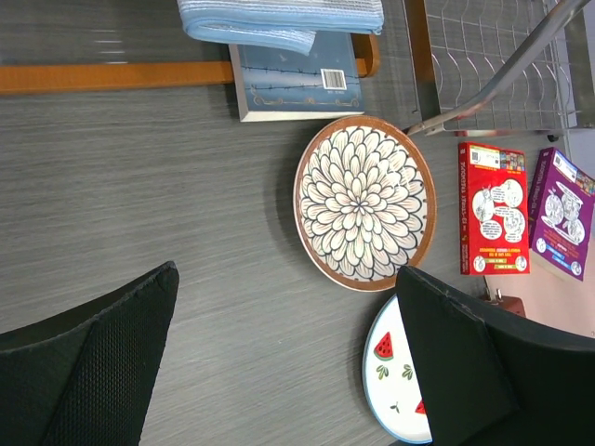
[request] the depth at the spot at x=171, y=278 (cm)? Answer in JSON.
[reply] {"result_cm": 13.9}
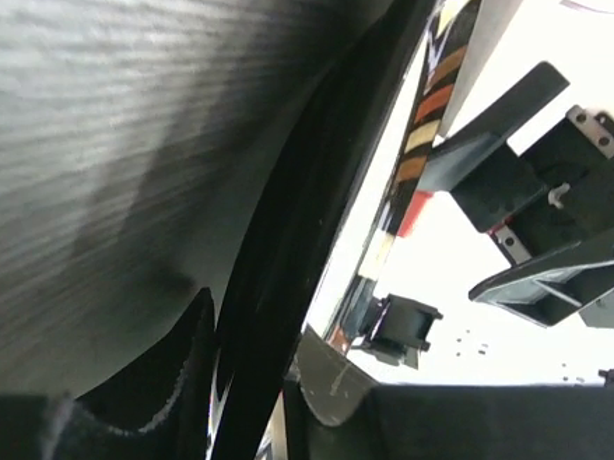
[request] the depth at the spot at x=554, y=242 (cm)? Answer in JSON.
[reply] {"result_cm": 36.5}
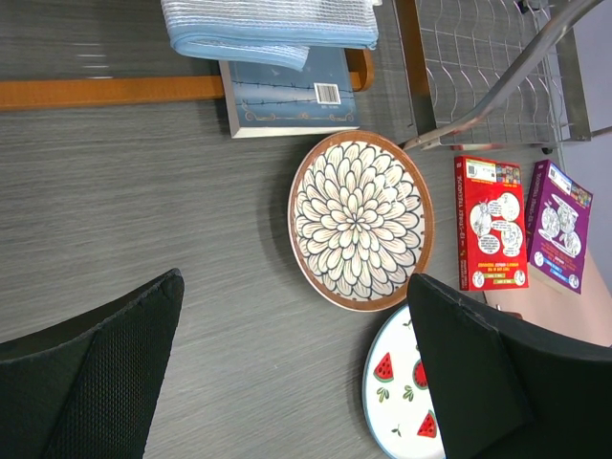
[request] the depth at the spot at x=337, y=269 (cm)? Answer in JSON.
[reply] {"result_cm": 43.1}
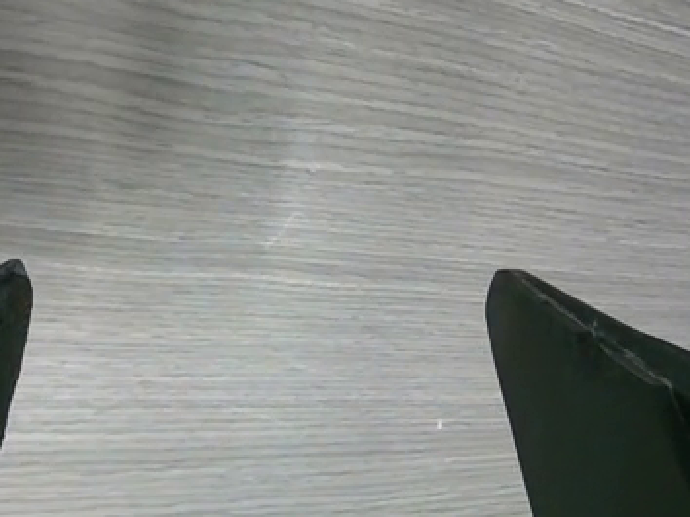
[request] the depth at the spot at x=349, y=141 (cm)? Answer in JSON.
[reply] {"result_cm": 23.5}
